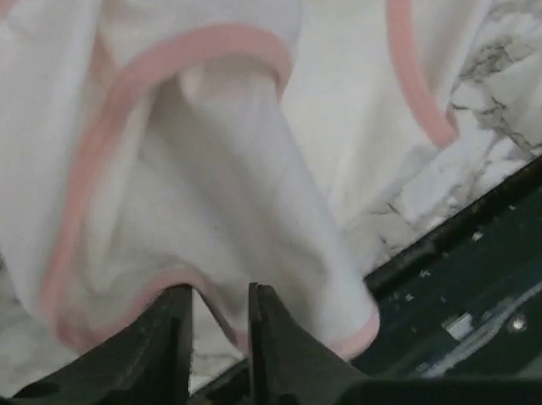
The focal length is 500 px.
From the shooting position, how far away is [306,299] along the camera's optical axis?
0.14m

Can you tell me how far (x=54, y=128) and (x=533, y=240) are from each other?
255mm

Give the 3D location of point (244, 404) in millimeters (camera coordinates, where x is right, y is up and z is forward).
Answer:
(-12, -91, 217)

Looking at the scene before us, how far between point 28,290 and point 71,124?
0.171 ft

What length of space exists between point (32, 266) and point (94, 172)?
0.03 metres

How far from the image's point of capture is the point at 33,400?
60mm

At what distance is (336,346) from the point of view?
137mm

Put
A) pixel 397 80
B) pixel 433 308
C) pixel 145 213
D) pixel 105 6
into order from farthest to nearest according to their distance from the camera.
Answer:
1. pixel 433 308
2. pixel 397 80
3. pixel 145 213
4. pixel 105 6

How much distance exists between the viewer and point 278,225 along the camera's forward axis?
5.44 inches

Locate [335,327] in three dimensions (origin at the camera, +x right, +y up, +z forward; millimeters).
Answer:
(18, -35, 136)

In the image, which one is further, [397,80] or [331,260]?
[397,80]

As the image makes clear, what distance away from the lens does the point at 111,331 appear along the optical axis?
0.16m

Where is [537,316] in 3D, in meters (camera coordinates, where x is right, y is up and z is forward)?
(0.162, -0.069, 0.304)

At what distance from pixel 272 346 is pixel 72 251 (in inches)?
3.34

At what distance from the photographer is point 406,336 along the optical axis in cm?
25.4

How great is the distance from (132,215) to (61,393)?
0.10 m

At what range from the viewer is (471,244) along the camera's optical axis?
0.844 feet

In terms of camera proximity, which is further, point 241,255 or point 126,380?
point 241,255

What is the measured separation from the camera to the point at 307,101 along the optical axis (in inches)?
7.11

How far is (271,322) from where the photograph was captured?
10.5cm

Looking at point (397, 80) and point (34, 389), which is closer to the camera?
point (34, 389)

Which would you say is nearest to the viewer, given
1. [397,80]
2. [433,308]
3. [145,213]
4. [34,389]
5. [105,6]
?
[34,389]

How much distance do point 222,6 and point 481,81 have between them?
0.13 metres
